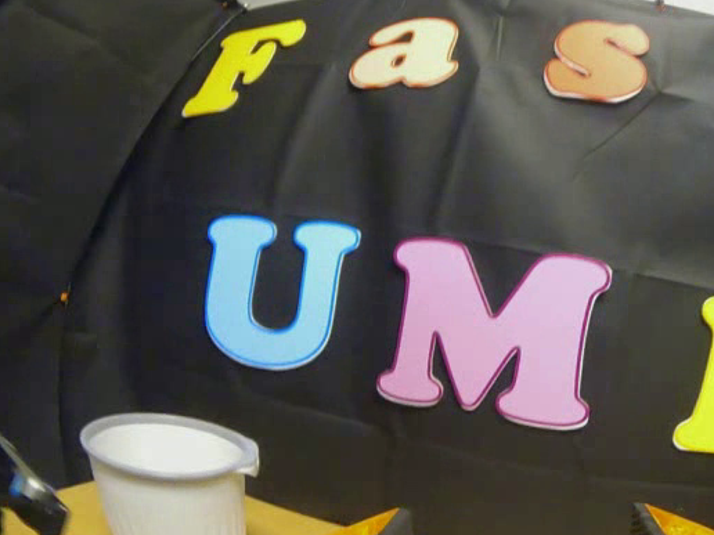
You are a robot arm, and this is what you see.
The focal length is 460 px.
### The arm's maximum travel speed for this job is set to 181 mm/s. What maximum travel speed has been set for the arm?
181 mm/s

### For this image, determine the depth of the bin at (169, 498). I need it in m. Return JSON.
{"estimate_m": 0.387}

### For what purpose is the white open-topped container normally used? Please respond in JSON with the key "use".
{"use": "holding or collecting items"}

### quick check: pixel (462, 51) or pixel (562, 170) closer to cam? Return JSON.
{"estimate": "pixel (562, 170)"}

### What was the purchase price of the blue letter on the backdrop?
The purchase price of the blue letter cannot be determined from the photo.

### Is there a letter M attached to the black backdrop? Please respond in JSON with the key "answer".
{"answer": "yes"}

